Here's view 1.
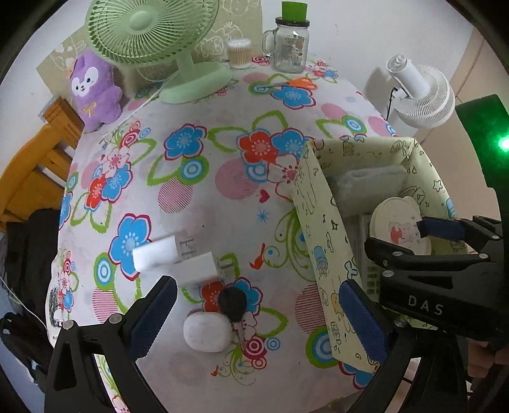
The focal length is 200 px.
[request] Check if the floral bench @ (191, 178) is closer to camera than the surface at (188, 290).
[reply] no
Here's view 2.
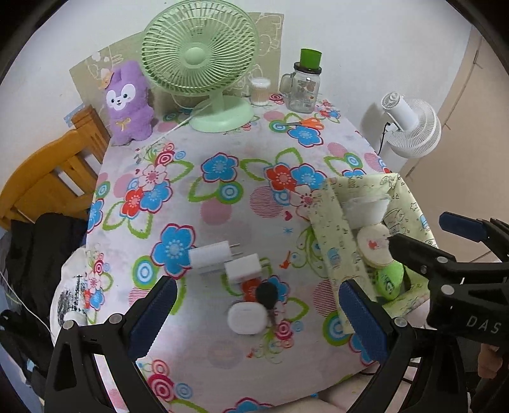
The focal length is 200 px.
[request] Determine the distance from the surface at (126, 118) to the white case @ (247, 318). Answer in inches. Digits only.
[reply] 20.2
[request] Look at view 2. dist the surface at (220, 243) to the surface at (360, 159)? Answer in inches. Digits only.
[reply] 14.7
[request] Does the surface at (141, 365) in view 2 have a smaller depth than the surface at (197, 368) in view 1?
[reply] no
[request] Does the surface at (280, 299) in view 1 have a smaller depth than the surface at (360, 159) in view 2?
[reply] yes
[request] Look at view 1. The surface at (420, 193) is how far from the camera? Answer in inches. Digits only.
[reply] 6.6
